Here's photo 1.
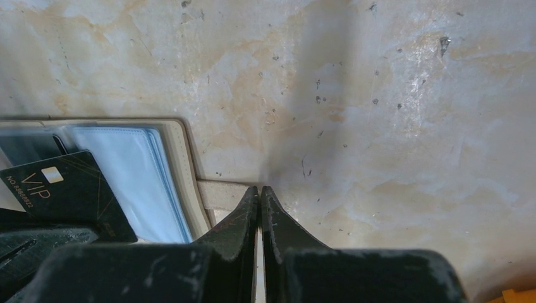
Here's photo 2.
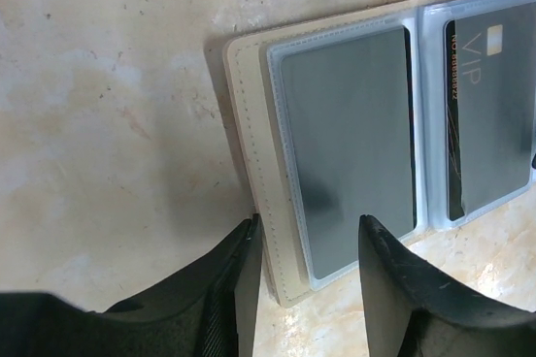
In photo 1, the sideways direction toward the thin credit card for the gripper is left.
